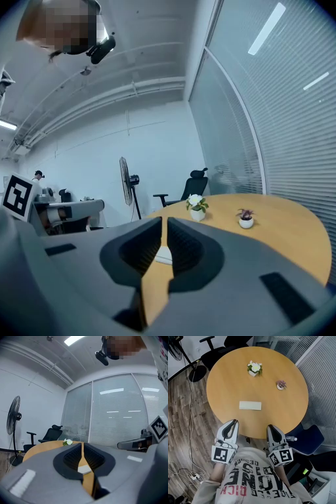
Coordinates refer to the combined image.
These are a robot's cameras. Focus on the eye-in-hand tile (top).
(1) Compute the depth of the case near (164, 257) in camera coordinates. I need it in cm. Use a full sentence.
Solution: The distance between the lens and the case near (164, 257) is 26.7 centimeters.
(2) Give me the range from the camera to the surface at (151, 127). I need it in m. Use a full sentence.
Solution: The z-distance from the camera to the surface at (151, 127) is 1.989 meters.
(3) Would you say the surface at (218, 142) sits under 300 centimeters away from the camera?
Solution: yes
